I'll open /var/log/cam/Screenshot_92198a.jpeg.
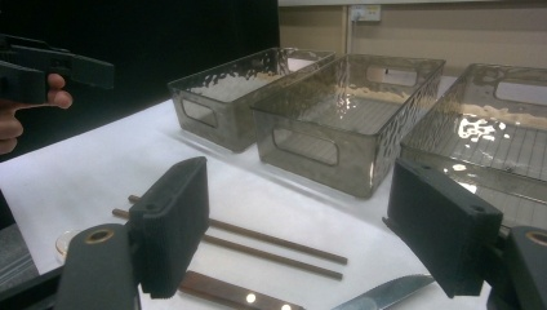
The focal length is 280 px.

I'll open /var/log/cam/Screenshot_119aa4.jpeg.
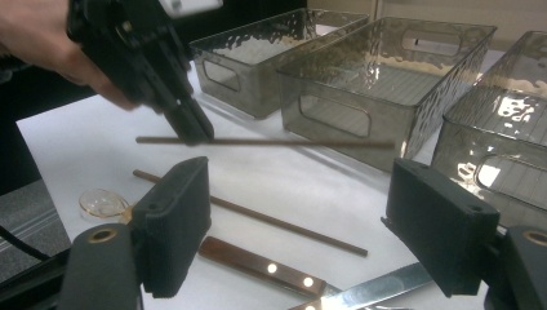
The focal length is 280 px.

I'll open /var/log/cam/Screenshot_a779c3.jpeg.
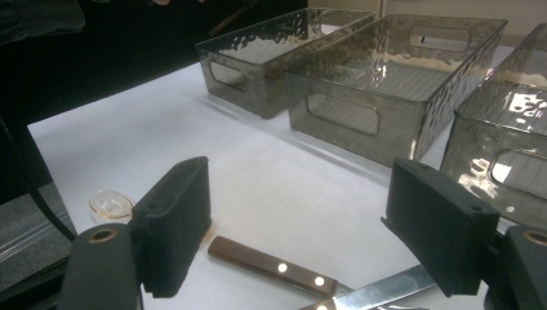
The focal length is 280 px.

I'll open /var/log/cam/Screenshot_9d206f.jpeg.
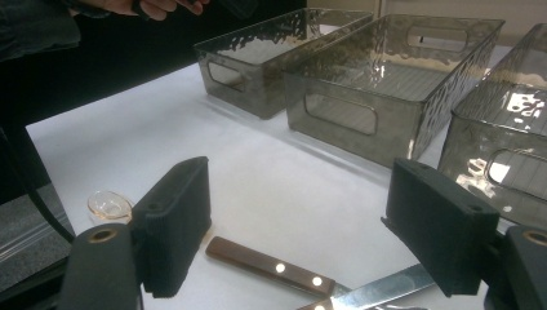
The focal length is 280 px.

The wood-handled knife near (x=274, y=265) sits twenty centimetres from the camera.
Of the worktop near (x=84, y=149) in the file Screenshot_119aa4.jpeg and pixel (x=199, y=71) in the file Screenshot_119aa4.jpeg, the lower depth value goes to the worktop near (x=84, y=149) in the file Screenshot_119aa4.jpeg.
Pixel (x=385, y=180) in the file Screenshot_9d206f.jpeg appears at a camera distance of twenty-six centimetres.
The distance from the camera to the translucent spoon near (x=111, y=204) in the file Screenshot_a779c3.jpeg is twenty-eight centimetres.
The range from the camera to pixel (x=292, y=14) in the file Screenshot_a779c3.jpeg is fifty-three centimetres.
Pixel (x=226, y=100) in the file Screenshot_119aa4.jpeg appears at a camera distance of forty-one centimetres.
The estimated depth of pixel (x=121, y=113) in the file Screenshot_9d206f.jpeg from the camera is forty-four centimetres.
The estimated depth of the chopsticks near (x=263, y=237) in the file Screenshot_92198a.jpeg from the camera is twenty-six centimetres.
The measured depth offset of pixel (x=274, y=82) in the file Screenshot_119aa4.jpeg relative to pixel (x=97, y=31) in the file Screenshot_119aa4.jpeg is eighteen centimetres.
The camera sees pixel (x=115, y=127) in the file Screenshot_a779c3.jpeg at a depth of forty-one centimetres.
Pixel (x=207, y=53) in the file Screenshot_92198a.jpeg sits one hundred six centimetres from the camera.
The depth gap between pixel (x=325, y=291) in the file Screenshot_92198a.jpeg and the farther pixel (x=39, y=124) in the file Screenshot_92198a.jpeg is fifty-eight centimetres.
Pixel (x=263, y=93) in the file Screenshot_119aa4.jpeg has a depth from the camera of thirty-six centimetres.
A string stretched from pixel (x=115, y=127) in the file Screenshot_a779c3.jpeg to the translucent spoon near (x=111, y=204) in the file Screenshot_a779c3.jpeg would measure seventeen centimetres.
